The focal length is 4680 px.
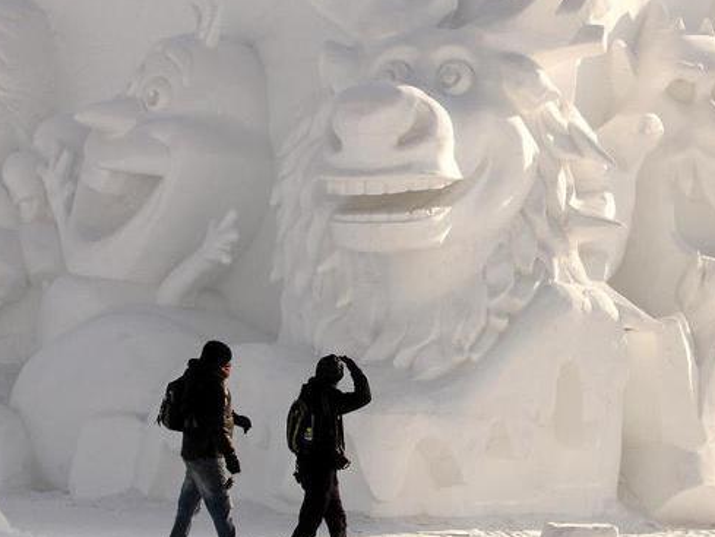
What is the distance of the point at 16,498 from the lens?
21473 millimetres

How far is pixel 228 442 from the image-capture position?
16.1 meters

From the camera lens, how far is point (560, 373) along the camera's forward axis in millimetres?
20160

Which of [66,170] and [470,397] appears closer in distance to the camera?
[470,397]

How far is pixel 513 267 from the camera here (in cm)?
2024

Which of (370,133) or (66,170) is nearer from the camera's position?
(370,133)

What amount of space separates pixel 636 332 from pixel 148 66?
3.17 metres

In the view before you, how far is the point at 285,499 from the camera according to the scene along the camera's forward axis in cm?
2003

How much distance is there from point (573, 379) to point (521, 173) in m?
0.92

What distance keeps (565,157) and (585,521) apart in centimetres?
160

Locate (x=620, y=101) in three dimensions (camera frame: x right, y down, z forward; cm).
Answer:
(123, -78, 2193)

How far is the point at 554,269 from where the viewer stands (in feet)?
66.3

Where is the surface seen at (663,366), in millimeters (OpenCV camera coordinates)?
(1348, 432, 20638)

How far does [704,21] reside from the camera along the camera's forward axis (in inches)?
889

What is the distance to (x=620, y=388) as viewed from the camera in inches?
795

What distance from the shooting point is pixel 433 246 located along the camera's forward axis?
65.2 feet

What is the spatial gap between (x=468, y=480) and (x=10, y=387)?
488 centimetres

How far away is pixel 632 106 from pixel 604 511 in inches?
92.1

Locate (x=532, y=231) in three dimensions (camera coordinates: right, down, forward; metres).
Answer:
(0.76, -0.16, 20.29)

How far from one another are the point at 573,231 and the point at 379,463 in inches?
64.5
